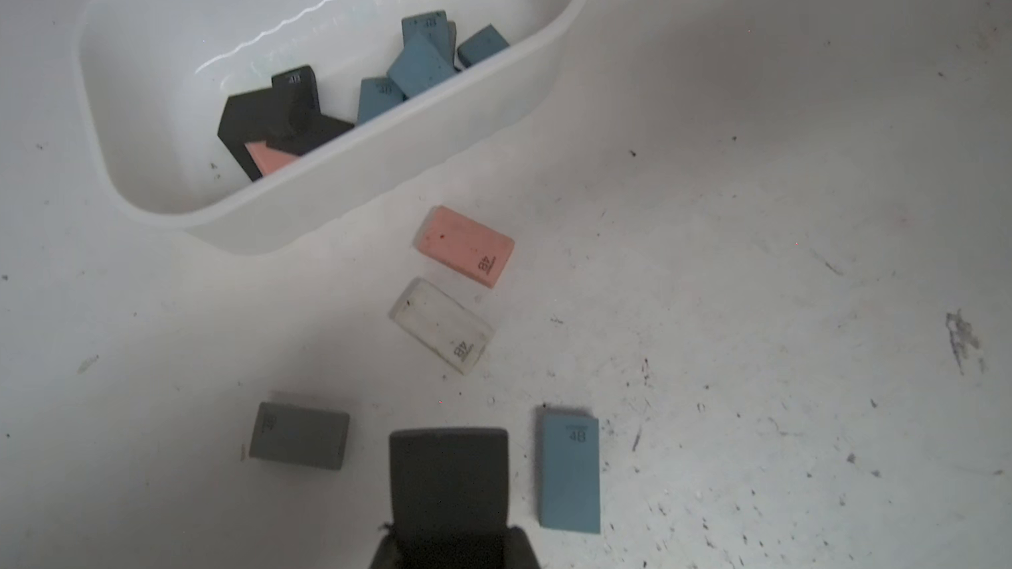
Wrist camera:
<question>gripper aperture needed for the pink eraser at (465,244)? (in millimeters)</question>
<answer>Somewhere near 26 millimeters.</answer>
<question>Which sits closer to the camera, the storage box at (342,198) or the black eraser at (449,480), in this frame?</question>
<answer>It's the black eraser.</answer>
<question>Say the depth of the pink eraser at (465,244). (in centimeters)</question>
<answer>22.8 centimeters or so.</answer>
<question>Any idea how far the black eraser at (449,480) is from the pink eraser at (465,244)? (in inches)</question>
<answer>Straight line: 5.9 inches.</answer>
